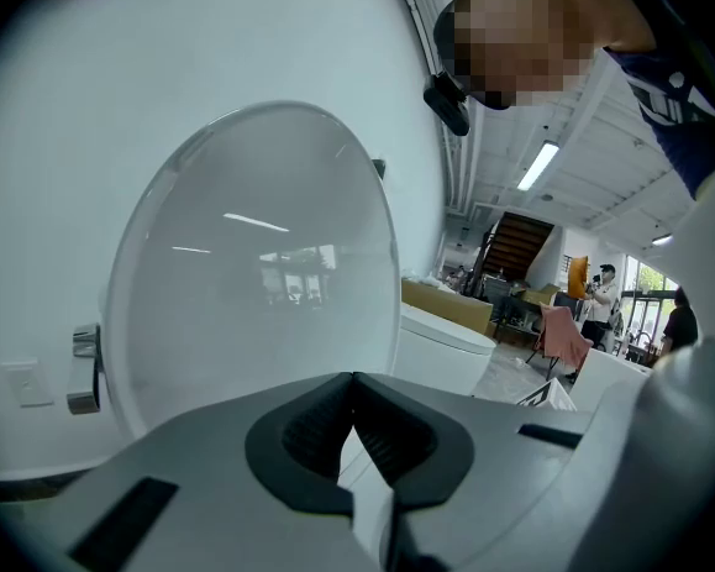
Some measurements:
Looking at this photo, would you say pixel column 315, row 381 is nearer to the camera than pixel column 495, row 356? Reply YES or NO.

YES

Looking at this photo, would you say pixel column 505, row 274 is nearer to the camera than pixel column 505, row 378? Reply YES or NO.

NO

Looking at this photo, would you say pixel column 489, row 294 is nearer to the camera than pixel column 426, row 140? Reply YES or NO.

NO

